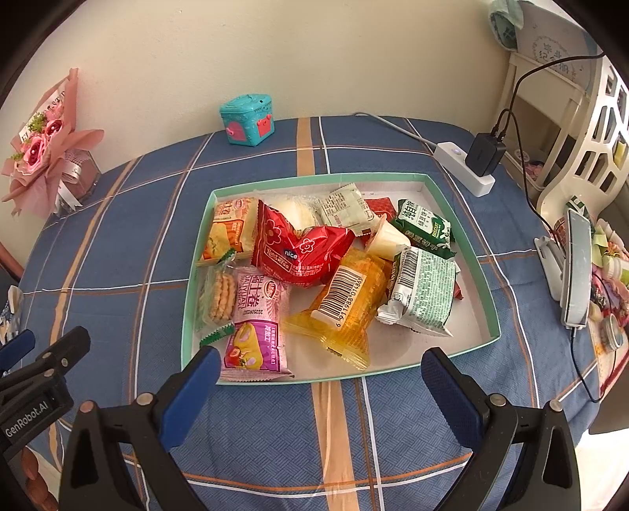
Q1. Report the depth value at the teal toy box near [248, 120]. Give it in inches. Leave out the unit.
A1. 13.1

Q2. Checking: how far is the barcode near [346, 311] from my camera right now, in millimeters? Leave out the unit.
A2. 171

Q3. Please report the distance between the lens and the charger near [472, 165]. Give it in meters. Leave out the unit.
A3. 0.294

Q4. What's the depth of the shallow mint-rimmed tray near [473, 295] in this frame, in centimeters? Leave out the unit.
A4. 22.0

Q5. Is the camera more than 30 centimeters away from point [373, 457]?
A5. No.

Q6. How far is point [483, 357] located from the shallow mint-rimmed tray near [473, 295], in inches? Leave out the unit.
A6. 2.7

